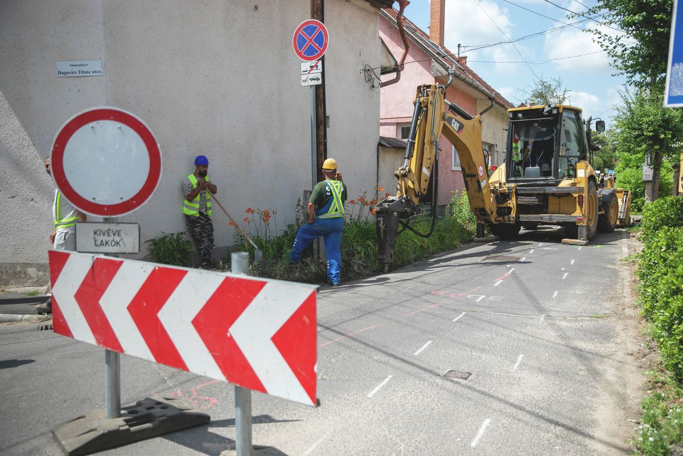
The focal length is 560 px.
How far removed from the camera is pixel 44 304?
7129 mm

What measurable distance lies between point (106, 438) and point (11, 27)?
7.06m

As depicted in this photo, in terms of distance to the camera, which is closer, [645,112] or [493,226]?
[493,226]

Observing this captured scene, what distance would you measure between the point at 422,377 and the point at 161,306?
247 centimetres

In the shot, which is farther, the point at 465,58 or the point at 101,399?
the point at 465,58

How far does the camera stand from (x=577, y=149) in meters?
14.1

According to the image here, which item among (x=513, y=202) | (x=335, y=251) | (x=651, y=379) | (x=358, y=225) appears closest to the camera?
(x=651, y=379)

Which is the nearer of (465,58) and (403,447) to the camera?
(403,447)

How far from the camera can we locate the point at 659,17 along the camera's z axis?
34.3ft

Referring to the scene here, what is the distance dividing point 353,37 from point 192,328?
37.7 feet

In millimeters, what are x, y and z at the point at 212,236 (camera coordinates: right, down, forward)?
(-2136, 146, 9359)

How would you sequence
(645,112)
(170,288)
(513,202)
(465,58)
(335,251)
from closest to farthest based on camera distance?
1. (170,288)
2. (335,251)
3. (513,202)
4. (645,112)
5. (465,58)

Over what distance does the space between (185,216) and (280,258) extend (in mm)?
1704

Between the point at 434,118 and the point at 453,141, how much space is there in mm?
1465

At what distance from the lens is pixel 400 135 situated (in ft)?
65.4

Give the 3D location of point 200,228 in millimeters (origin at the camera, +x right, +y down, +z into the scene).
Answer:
(-2288, 14, 9172)

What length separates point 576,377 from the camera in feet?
15.9

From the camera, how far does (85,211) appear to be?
3.48m

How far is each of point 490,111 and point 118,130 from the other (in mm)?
23322

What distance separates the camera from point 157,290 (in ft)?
10.8

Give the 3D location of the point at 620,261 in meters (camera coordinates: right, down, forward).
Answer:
(5.36, 0.64, 10.85)

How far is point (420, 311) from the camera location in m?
7.02

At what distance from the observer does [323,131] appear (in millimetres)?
9727
